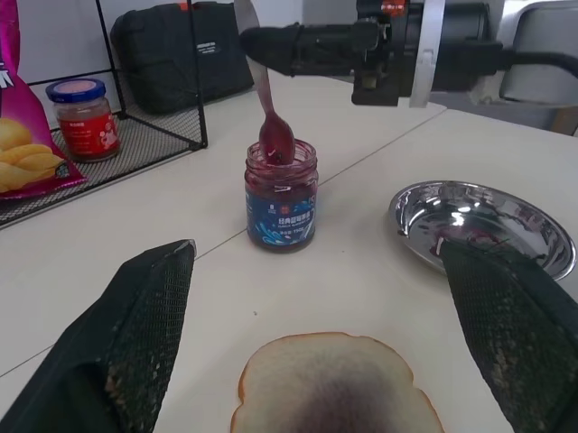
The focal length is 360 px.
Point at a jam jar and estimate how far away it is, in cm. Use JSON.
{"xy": [280, 191], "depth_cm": 25.4}
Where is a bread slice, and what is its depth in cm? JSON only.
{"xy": [312, 382], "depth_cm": 18.7}
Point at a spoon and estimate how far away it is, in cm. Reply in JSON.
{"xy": [275, 134], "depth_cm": 25.0}
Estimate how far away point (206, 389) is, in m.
0.196
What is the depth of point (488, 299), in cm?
7.8
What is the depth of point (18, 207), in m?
0.335
